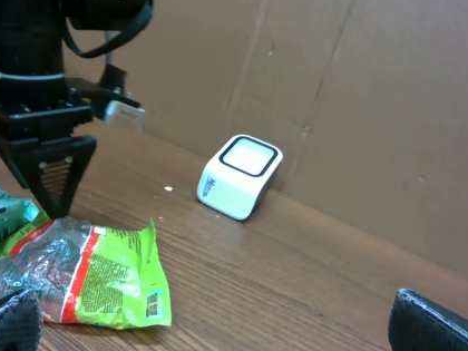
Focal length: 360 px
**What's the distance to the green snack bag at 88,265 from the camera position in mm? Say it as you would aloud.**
three hundred fifteen millimetres

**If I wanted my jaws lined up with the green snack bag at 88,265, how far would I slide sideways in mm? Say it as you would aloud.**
left one hundred ten millimetres

